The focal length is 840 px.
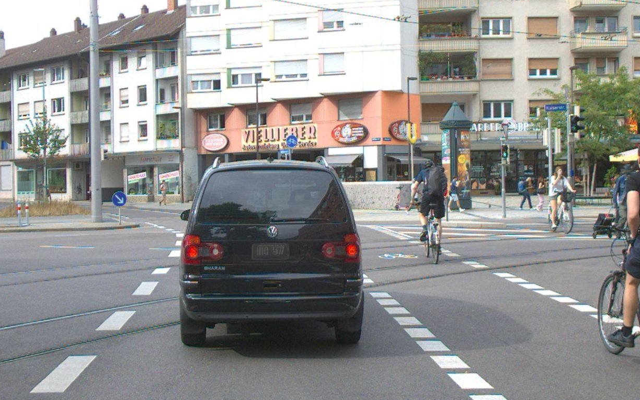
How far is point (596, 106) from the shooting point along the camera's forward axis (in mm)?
46260

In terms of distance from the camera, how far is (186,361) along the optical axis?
7252 mm

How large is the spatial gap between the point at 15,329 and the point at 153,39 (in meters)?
59.5

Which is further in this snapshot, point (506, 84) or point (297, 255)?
point (506, 84)

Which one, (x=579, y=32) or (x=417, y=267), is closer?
(x=417, y=267)

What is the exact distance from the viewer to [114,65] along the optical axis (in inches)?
2817

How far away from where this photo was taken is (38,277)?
14361 mm

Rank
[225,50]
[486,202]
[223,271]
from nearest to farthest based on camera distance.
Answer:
[223,271] → [486,202] → [225,50]

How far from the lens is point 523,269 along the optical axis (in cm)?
1466

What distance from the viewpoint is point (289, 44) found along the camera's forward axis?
58.3m

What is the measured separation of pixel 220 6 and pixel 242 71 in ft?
19.7

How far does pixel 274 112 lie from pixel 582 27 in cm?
2245

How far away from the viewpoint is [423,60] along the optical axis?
6048cm

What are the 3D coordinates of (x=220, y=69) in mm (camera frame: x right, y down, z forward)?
(-7570, -9439, 63794)

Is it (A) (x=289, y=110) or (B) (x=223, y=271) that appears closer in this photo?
(B) (x=223, y=271)

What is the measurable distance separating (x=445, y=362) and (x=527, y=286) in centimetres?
526

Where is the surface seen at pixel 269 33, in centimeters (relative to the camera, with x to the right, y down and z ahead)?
(-370, -1151, 6086)

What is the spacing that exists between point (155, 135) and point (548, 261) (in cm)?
5541

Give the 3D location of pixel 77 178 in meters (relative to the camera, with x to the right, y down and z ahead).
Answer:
(-22.20, -1.93, 76.57)

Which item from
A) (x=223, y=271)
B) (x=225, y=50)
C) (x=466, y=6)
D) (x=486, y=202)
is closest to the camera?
(x=223, y=271)

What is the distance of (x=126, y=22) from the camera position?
259 feet

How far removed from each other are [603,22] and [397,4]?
16.0m

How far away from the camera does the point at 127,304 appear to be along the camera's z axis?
11.0 meters
